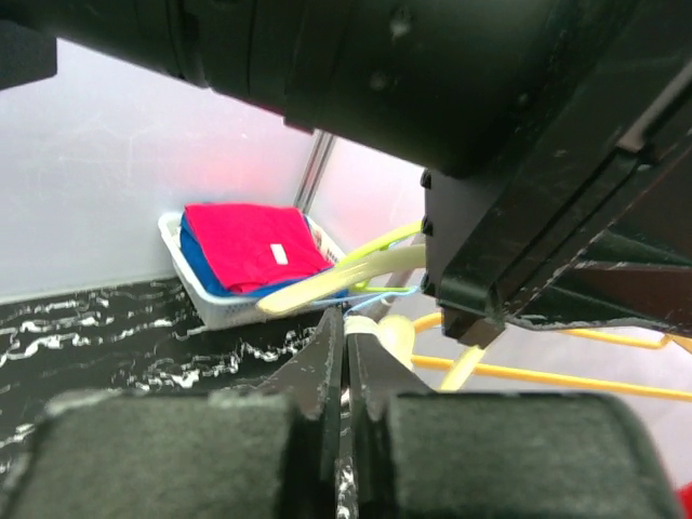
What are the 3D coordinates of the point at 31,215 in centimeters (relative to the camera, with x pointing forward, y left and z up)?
(65.2, 49.7, 7.5)

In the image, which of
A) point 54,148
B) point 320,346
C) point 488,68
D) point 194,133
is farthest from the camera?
point 194,133

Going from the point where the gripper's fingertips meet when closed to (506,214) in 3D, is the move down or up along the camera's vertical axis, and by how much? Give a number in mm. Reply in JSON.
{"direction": "up", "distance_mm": 28}

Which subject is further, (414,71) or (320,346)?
(320,346)

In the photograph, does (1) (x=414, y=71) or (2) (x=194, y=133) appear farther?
(2) (x=194, y=133)

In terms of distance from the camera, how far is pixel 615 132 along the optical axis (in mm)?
61

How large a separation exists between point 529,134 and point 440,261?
0.100 ft

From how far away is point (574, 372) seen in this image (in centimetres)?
65.2

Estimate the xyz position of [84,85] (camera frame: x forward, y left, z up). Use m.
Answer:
(0.594, 0.377, 0.253)

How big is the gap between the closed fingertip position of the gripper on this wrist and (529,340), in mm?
632

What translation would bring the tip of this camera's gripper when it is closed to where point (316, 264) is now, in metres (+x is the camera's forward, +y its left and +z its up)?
(0.718, 0.068, 0.019)

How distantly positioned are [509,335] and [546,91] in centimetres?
71.5

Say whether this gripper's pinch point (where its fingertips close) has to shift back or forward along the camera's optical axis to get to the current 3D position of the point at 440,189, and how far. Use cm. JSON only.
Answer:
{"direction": "back", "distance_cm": 4.8}

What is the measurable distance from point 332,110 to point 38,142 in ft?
2.306

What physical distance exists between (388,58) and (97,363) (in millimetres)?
701

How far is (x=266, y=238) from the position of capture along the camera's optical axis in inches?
33.18

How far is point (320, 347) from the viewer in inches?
4.19

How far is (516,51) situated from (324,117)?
33 mm

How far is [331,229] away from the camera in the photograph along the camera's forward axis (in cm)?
98.0

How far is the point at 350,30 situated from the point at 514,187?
0.035 meters

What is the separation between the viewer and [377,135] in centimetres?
8.0

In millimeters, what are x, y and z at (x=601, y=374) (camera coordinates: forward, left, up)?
(625, -375, -165)

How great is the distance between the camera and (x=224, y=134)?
2.566 ft

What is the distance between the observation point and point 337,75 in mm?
69

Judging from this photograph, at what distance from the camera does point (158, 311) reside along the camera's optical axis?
0.746 metres

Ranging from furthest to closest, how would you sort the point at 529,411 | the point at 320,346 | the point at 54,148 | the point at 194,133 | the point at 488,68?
1. the point at 194,133
2. the point at 54,148
3. the point at 320,346
4. the point at 488,68
5. the point at 529,411
